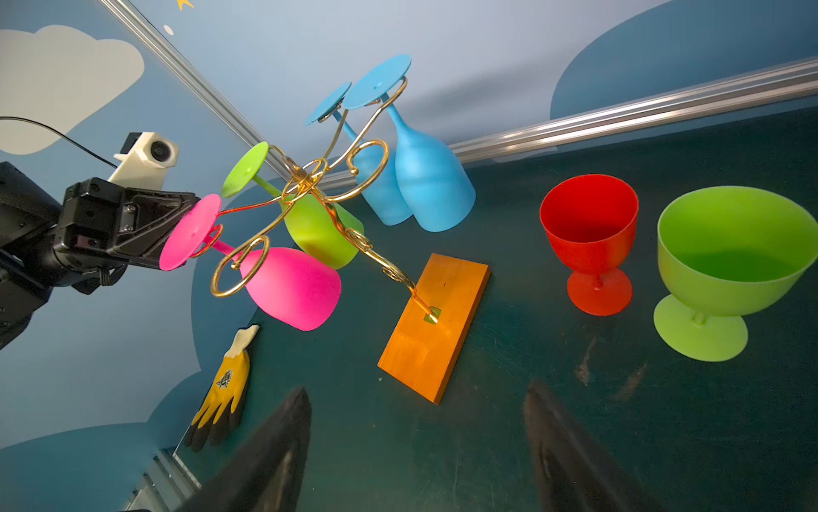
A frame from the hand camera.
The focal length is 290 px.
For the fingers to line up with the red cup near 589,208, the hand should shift 202 mm right.
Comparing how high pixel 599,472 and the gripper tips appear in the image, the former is lower.
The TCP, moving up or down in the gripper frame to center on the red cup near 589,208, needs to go 29 mm down.
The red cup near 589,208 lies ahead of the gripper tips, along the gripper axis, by 247 mm.
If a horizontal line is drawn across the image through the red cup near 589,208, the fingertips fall below it.
